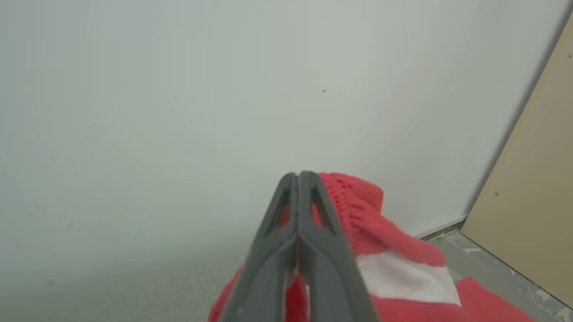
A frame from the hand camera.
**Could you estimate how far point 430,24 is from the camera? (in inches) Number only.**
26.9

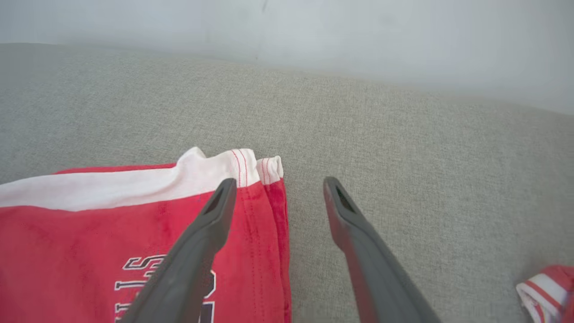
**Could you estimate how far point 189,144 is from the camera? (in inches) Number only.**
8.0

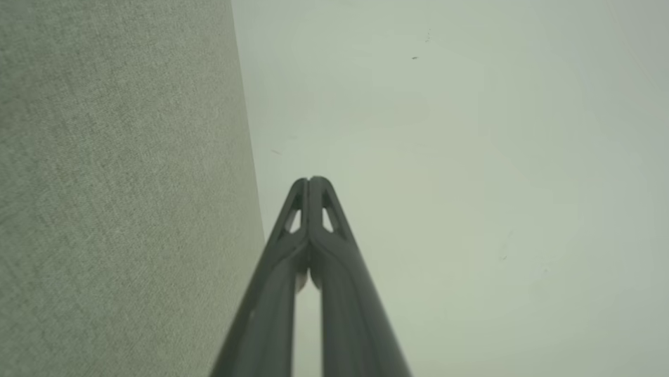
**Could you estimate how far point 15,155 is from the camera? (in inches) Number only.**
5.1

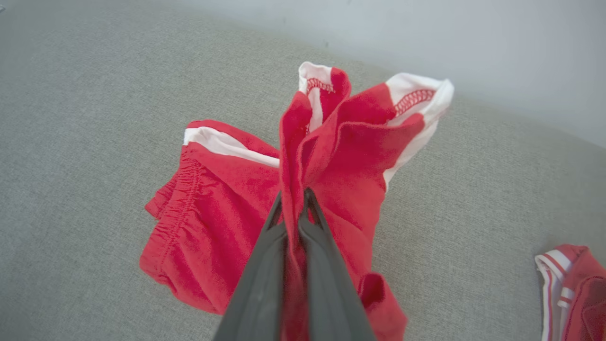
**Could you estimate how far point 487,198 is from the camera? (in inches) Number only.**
8.9

